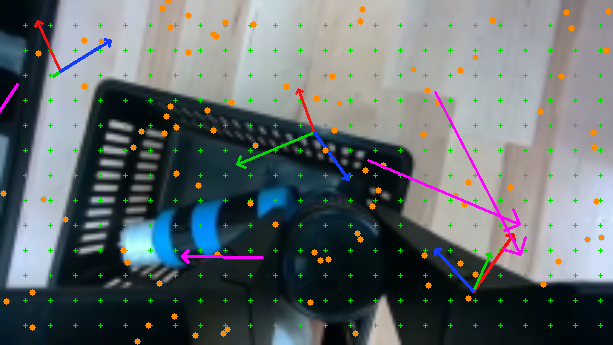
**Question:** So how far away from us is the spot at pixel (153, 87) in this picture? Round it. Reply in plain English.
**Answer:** In this image, the depth of the spot at pixel (153, 87) is roughly 21 centimetres.

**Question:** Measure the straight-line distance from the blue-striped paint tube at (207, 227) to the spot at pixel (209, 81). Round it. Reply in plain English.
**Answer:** The vector from the blue-striped paint tube at (207, 227) to the spot at pixel (209, 81) has a length of 10 centimetres.

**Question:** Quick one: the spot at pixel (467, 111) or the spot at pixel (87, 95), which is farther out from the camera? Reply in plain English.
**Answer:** Of the spot at pixel (87, 95) and the spot at pixel (467, 111), the more distant from the viewpoint is the spot at pixel (87, 95).

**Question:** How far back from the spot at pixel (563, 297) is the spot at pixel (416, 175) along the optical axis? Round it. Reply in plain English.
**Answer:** With the spot at pixel (563, 297) set to zero depth, the spot at pixel (416, 175) sits at 14 centimetres.

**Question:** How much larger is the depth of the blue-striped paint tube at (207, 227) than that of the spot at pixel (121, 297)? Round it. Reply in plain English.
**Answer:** Relative to the camera, the blue-striped paint tube at (207, 227) is deeper than the spot at pixel (121, 297) by 13 centimetres.

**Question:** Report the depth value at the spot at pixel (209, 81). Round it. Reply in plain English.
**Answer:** Looking through the camera, the spot at pixel (209, 81) is about 20 centimetres away.

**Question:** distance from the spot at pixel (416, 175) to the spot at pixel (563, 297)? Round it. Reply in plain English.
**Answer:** Between the spot at pixel (416, 175) and the spot at pixel (563, 297), the distance is 15 centimetres.

